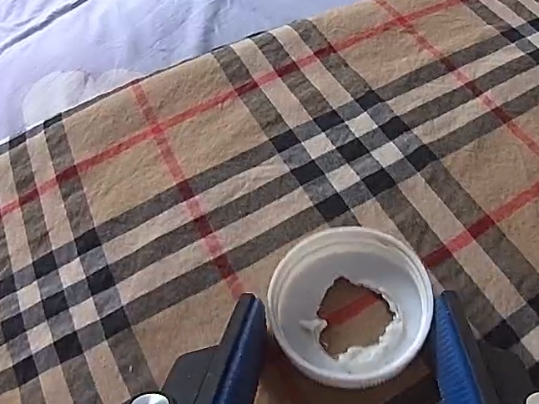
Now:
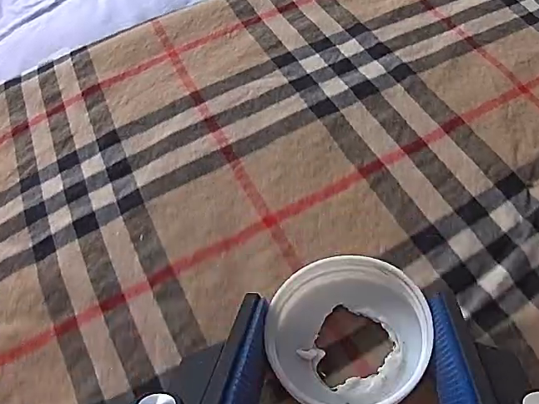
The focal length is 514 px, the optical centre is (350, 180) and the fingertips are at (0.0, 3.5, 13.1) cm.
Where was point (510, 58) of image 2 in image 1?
out of view
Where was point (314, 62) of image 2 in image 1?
[319, 143]
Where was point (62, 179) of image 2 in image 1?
[39, 288]
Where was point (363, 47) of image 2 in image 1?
[376, 123]
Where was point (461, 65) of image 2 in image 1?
[489, 145]
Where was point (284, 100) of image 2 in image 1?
[285, 196]
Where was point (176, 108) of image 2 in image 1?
[162, 202]
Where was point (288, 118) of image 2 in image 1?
[290, 220]
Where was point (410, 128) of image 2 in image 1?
[432, 233]
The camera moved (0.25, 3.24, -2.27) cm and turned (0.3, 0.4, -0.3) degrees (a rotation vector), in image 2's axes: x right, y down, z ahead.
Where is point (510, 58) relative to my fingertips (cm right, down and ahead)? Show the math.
Match in image 1: out of view, so can't triangulate
Depth ≈ 18.5 cm
Right of the camera ≈ 6.1 cm
Down from the camera ≈ -4.7 cm
Offset = (right, down, depth) - fingertips = (6.1, -4.7, 18.5) - (0.0, 3.5, 13.1) = (6.1, -8.2, 5.4) cm
Is that point where the fingertips would close? no
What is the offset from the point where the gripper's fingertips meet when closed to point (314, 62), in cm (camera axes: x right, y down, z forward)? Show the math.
Match in image 1: (319, 143)
Lens distortion: small
Corrected for the turn = (319, 143) rotated by (-0.3, -0.4, 0.3) degrees = (316, 146)
Disparity in y = 146 - 62 = 84 px
Pixels from centre = 146 - 180 = -34 px
Depth = (focal length × move down - pixels from centre × move ahead) / disparity = (514 × 3.24 - (-34) × (-2.27)) / 84 = (1665.36 - 77.18) / 84 = 1588.18 / 84 = 18.9 cm
Right of the camera = (x - centre x) × depth / focal length = (314 - 350) × 18.9 / 514 = -1.3 cm
Down from the camera = (y - centre y) × depth / focal length = (62 - 180) × 18.9 / 514 = -4.3 cm
Offset = (right, down, depth) - fingertips = (-1.3, -4.3, 18.9) - (0.0, 3.5, 13.1) = (-1.3, -7.8, 5.8) cm
Is that point where the fingertips would close? no
